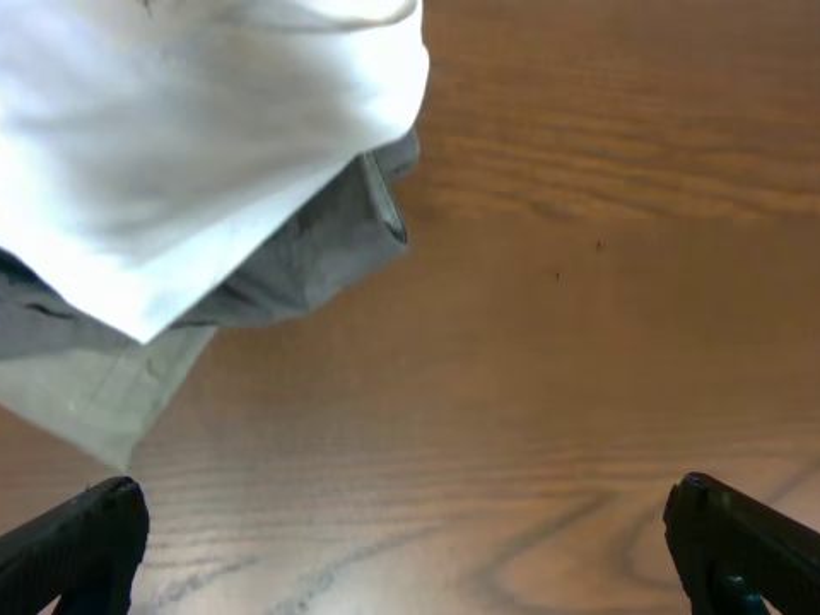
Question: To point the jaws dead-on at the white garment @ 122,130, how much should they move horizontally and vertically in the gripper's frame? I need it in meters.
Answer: 0.096 m to the left, 0.044 m up.

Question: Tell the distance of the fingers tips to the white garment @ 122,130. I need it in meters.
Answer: 0.161 m.

